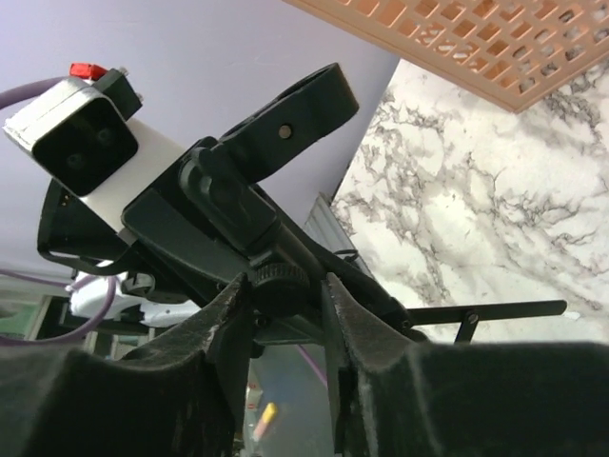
Question: Tell me the along-axis distance from the gripper's tips to the peach lattice basket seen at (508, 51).
Answer: 24 centimetres

Question: What lateral offset do the fingertips have to make up to be aligned with the peach lattice basket?
Answer: 18 centimetres right

